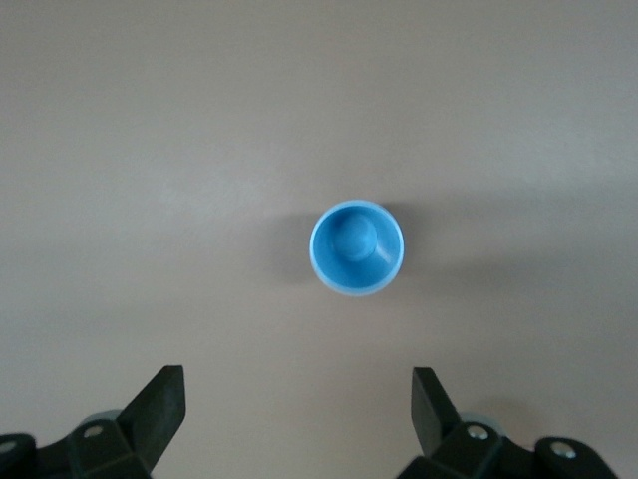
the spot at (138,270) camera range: 46 cm
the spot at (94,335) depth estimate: 47 cm
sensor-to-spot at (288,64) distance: 42 cm
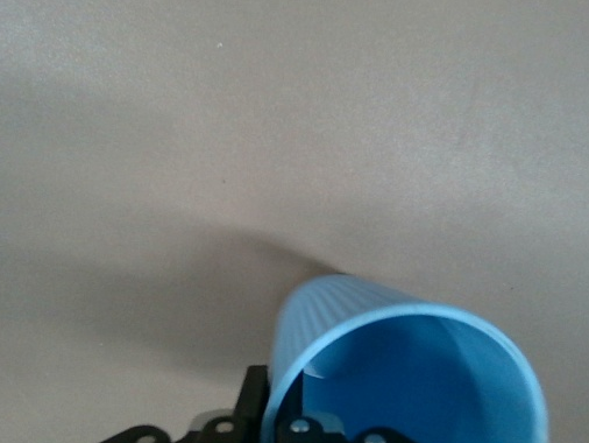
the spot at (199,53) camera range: 20 cm
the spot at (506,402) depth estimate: 15 cm
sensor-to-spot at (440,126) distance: 22 cm
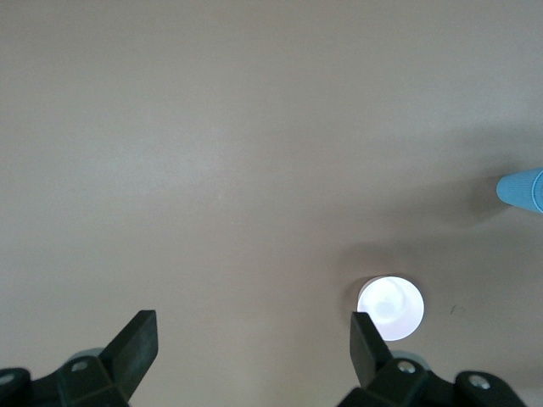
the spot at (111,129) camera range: 61 cm
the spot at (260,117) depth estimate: 60 cm
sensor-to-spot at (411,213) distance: 61 cm
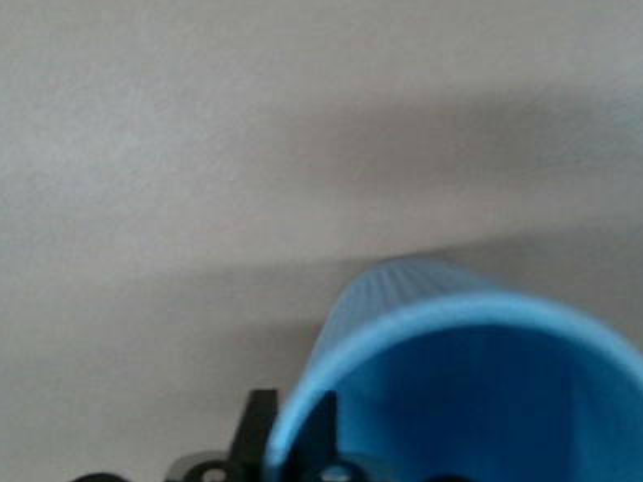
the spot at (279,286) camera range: 22 cm
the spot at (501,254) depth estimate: 21 cm
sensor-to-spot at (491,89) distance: 20 cm
